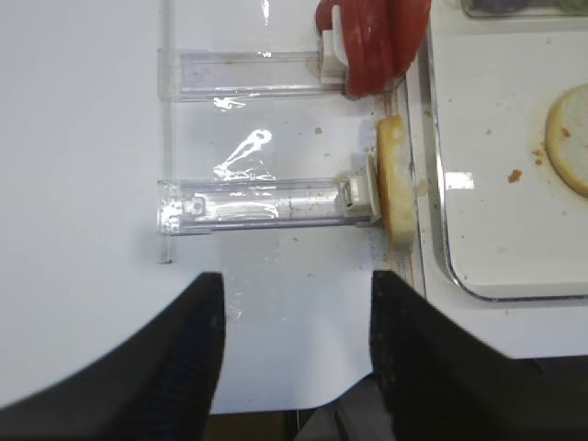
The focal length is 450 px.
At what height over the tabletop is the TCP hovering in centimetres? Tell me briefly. The drop is 20.3 cm.
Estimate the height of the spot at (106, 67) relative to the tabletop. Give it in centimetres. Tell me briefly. Its height is 0.0 cm.
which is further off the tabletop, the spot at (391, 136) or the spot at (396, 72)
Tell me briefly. The spot at (391, 136) is higher.
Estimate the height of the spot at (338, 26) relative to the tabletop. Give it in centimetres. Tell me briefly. It's 5.3 cm up.
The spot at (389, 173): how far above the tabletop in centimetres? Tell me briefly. It's 8.2 cm up.
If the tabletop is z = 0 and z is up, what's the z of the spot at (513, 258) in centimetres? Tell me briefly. Its height is 0.0 cm.
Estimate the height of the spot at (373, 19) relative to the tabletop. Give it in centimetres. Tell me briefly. Its height is 6.2 cm.
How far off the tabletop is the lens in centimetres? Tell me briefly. The camera is at 32.7 cm.
